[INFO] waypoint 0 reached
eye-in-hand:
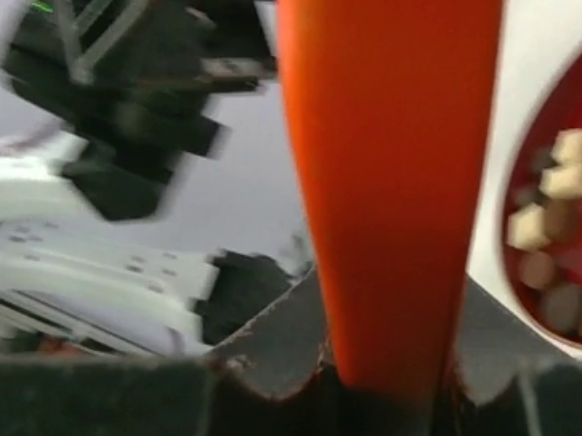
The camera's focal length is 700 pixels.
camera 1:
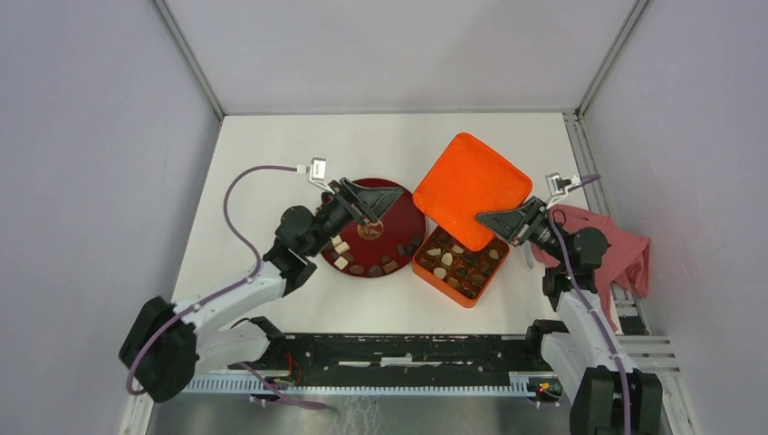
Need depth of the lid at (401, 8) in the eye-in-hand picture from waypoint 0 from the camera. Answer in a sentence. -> From where the picture was taken, the lid at (401, 8) in the eye-in-hand picture from waypoint 0 is about 49 mm away.
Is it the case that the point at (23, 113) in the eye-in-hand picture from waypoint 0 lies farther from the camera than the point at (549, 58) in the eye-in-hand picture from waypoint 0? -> yes
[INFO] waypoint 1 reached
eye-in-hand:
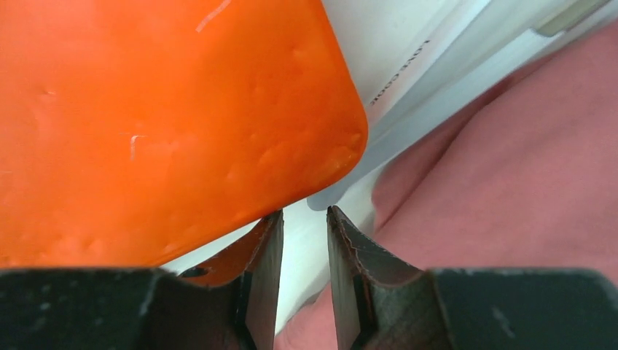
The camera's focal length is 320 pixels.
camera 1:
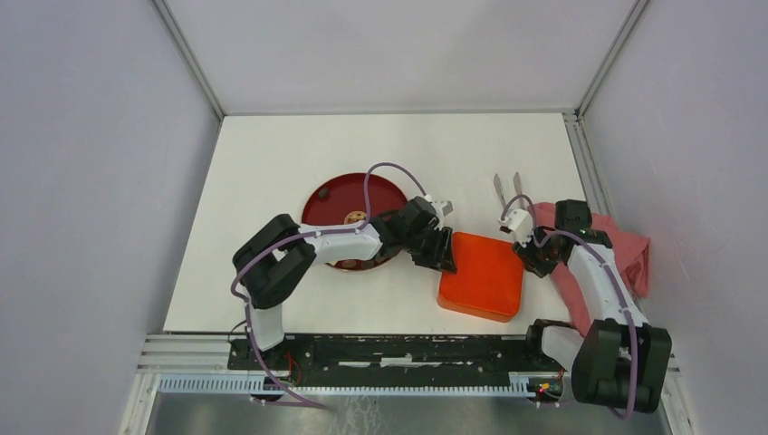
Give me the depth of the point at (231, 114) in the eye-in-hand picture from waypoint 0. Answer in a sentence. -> In camera coordinates, the point at (231, 114) in the eye-in-hand picture from waypoint 0 has a depth of 918 mm.
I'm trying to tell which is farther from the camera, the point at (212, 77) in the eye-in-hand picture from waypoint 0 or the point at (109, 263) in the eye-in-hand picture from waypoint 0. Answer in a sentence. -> Of the point at (212, 77) in the eye-in-hand picture from waypoint 0 and the point at (109, 263) in the eye-in-hand picture from waypoint 0, the camera is farther from the point at (109, 263) in the eye-in-hand picture from waypoint 0.
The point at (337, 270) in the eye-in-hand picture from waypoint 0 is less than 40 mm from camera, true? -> no
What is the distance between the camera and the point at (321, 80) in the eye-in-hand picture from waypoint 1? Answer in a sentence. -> The estimated depth of the point at (321, 80) in the eye-in-hand picture from waypoint 1 from the camera is 119 mm.
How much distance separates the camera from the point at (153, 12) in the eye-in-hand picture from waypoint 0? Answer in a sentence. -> The point at (153, 12) in the eye-in-hand picture from waypoint 0 has a depth from the camera of 322 mm.
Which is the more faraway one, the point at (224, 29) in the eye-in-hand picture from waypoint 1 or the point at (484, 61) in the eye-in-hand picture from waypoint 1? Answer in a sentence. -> Given the point at (224, 29) in the eye-in-hand picture from waypoint 1 and the point at (484, 61) in the eye-in-hand picture from waypoint 1, the farther one from the lens is the point at (484, 61) in the eye-in-hand picture from waypoint 1.
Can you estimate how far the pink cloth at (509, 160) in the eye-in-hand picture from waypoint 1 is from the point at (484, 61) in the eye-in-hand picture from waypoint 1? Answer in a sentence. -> From the point at (484, 61) in the eye-in-hand picture from waypoint 1 to the pink cloth at (509, 160) in the eye-in-hand picture from waypoint 1 it is 56 mm.
